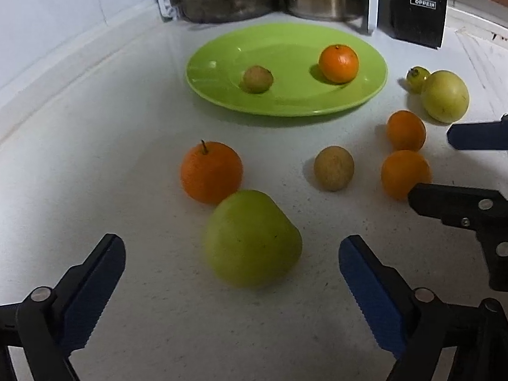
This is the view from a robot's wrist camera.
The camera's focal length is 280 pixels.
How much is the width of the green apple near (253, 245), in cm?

Somewhere near 4 cm.

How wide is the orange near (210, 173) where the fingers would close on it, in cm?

Approximately 4 cm.

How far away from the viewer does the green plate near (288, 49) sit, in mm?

Looks like 332 mm.

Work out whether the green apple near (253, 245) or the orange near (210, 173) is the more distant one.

My answer is the orange.

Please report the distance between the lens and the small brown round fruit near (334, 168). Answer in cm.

Roughly 17 cm from the viewpoint.

